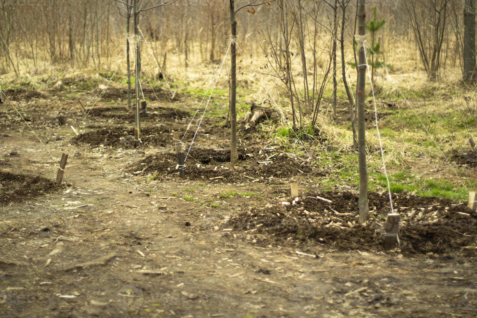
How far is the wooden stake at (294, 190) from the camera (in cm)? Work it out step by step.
Endpoints: (293, 181), (295, 197)
True size ~ 19.0 cm
Apparent size = sqrt((295 - 293)**2 + (197 - 181)**2) = 16 px
Focal length ~ 430 px
Depth = focal length * true size / apparent size = 430 * 19.0 / 16 = 510.6 cm
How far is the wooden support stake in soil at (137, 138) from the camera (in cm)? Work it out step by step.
Endpoints: (136, 127), (136, 146)
True size ~ 36.1 cm
Apparent size = 146 - 127 = 19 px
Depth = focal length * true size / apparent size = 430 * 36.1 / 19 = 817.0 cm
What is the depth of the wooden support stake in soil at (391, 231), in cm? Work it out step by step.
Endpoints: (392, 213), (391, 246)
True size ~ 30.5 cm
Apparent size = sqrt((392 - 391)**2 + (246 - 213)**2) = 33 px
Depth = focal length * true size / apparent size = 430 * 30.5 / 33 = 397.4 cm
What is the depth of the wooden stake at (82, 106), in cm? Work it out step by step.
Endpoints: (79, 99), (85, 112)
True size ~ 36.9 cm
Apparent size = sqrt((85 - 79)**2 + (112 - 99)**2) = 14 px
Depth = focal length * true size / apparent size = 430 * 36.9 / 14 = 1133.4 cm
